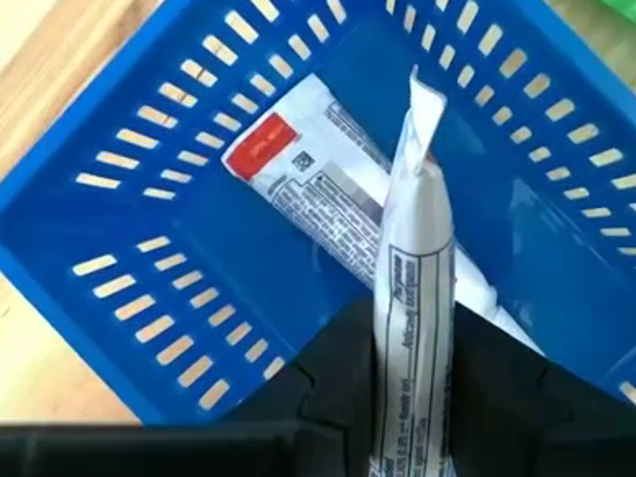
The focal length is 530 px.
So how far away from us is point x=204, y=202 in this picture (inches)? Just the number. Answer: 6.3
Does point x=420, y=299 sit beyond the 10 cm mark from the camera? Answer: nope
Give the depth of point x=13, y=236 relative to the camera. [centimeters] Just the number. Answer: 11.4
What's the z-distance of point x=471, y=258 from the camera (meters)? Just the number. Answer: 0.141
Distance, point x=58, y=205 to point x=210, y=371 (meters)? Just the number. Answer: 0.052
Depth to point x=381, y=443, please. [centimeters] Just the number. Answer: 8.2
